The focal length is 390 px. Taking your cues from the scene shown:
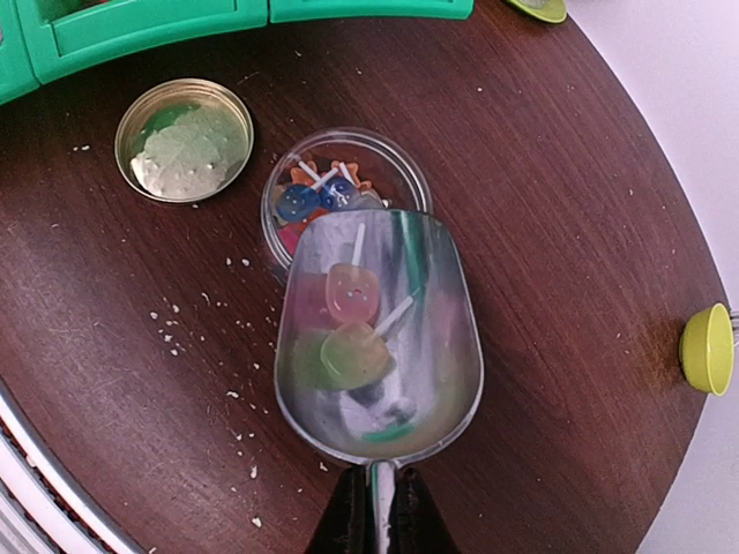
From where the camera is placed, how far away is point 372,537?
67 mm

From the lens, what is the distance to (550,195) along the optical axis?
1.046ft

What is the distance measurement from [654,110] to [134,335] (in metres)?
0.645

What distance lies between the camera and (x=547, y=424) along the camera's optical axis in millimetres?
279

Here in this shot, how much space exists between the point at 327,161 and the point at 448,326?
4.73 inches

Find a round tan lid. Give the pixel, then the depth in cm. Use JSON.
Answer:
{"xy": [185, 141], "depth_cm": 21.1}

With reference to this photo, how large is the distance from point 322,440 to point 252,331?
13.5cm

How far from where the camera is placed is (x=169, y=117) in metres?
0.209

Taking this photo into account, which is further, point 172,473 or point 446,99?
point 446,99

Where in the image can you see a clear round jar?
(404, 171)

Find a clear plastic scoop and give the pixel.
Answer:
[446, 346]

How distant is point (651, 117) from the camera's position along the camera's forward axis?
17.24 inches

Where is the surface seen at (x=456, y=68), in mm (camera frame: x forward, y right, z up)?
(306, 71, 180)

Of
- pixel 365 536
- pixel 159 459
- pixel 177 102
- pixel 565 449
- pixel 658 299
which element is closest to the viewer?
pixel 365 536

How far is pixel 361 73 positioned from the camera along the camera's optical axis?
0.268m

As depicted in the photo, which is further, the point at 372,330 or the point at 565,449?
the point at 565,449

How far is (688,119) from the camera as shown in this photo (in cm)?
39.8

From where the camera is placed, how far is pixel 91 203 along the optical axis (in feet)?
0.610

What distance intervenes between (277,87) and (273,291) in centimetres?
14.0

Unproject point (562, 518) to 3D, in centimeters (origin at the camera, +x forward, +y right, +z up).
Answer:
(27.2, 16.6, -21.6)
